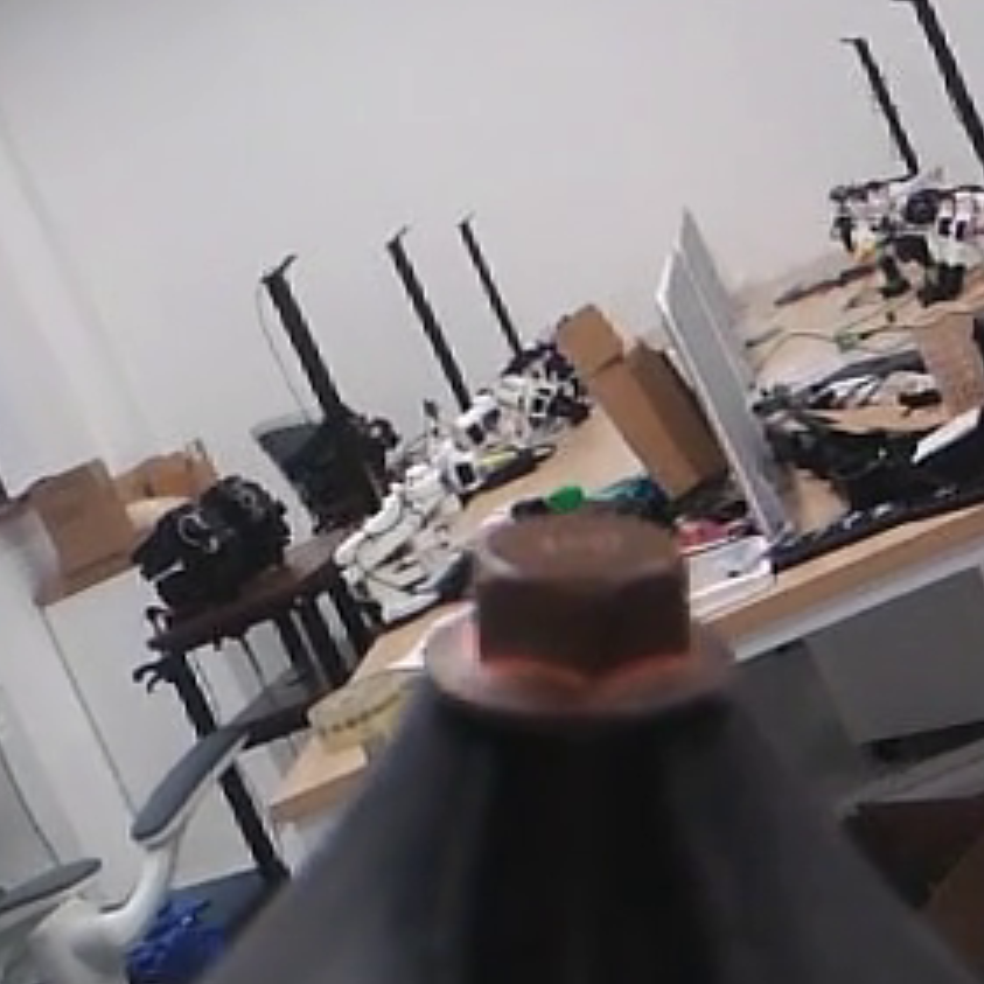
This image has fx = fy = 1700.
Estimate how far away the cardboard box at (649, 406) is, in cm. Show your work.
Physical size ≈ 18.9 cm
Endpoints: (621, 363), (700, 482)
Apparent size = √((700 - 621)² + (482 - 363)²) = 143 px
Depth = focal length · physical size / apparent size = 1700 · 18.9 / 143 = 224.7 cm
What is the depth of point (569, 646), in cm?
10.5
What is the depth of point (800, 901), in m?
0.085
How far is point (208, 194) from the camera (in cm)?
524.5
